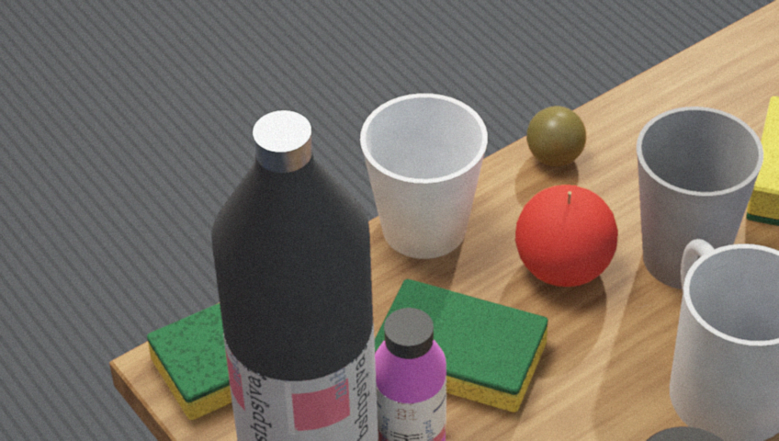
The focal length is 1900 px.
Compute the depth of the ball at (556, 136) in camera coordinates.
~4.5 ft
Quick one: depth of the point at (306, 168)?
~3.3 ft
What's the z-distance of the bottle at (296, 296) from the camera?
~3.4 ft
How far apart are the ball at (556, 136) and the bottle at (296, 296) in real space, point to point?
~1.3 ft
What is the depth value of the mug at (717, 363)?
~3.9 ft
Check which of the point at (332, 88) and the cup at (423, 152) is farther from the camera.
The point at (332, 88)
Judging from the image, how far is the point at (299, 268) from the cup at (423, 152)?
~1.2 ft
